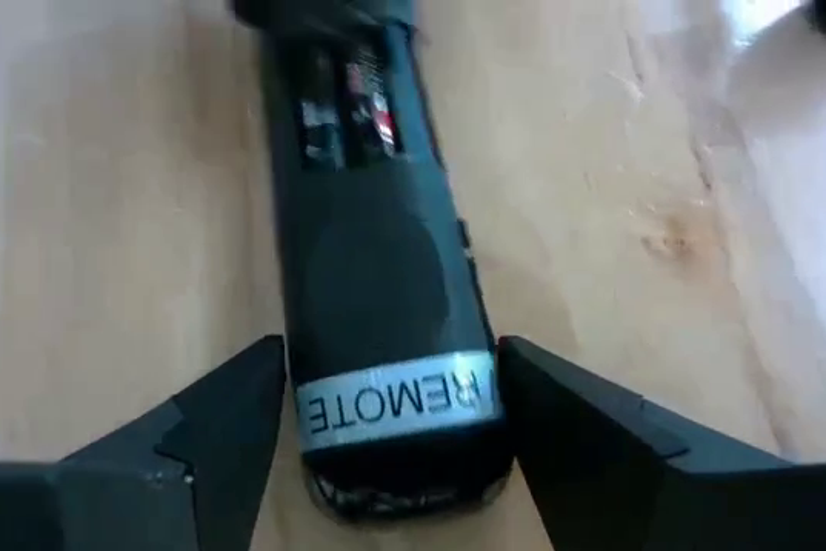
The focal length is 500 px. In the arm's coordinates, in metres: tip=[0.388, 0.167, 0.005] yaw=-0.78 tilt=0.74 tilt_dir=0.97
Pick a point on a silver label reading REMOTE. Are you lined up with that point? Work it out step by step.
Silver label reading REMOTE: at (396, 404)
Spot straight below the gripper: (403, 364)
Error right in the image ≈ 0.000 m
Error up in the image ≈ -0.011 m
Image right, in the arm's axes = (cos(yaw), sin(yaw)) = (cos(-0.78), sin(-0.78)) = (0.711, -0.703)
Image up, in the arm's axes = (-sin(yaw), cos(yaw)) = (0.703, 0.711)
Move = error right × image right + error up × image up = 0.000 × (0.711, -0.703) + (-0.011) × (0.703, 0.711) = (-0.008, -0.008) m
New position = tip + move = (0.388, 0.167) + (-0.008, -0.008) = (0.380, 0.159) m
Length of the move = √((-0.008)² + (-0.008)²) = 0.011 m
Lined up (within 0.02 m)? 0.011 < 0.02, so yes
